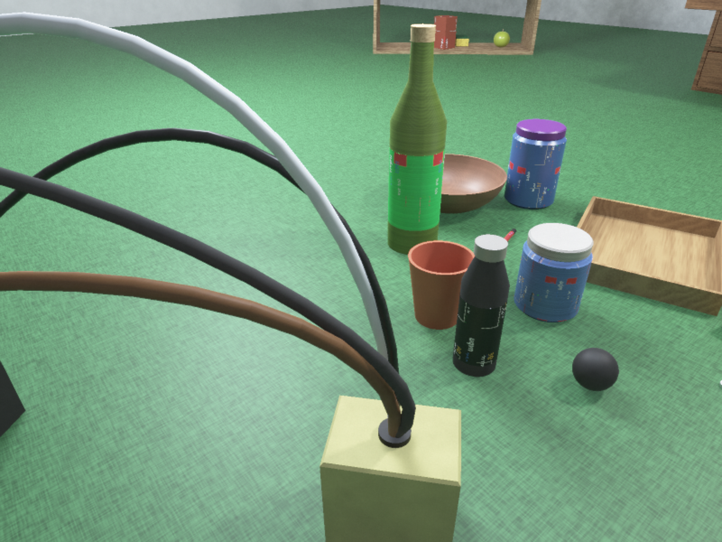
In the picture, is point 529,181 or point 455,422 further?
point 529,181

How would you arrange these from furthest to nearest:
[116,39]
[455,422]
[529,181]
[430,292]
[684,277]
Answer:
[529,181] > [684,277] > [430,292] > [455,422] > [116,39]

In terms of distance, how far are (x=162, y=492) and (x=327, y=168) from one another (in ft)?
2.461

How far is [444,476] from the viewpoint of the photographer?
1.058 ft

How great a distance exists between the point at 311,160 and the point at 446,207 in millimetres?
392

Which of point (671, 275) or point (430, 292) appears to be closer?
point (430, 292)

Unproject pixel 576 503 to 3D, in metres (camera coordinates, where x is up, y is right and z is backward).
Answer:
(-0.187, 0.173, -0.411)

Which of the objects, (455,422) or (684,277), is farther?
(684,277)

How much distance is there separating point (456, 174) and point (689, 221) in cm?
38.1

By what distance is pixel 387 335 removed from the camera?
11.58 inches

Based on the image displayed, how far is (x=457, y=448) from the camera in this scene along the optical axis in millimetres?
340

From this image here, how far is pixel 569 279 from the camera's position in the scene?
0.572 m

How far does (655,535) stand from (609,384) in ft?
0.463

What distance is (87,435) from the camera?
1.552 feet

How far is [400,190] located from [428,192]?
0.038 metres

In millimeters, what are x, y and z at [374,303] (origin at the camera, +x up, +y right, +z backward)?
(-18, 8, -283)

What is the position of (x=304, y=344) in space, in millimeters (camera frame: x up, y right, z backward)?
(-84, -64, -581)

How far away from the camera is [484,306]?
0.487m

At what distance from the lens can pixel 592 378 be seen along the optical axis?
19.46 inches

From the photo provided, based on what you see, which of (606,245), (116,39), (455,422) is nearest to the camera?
(116,39)

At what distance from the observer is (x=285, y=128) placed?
1.294 m

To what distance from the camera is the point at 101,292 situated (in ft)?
0.724

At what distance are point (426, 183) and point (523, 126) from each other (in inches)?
10.11
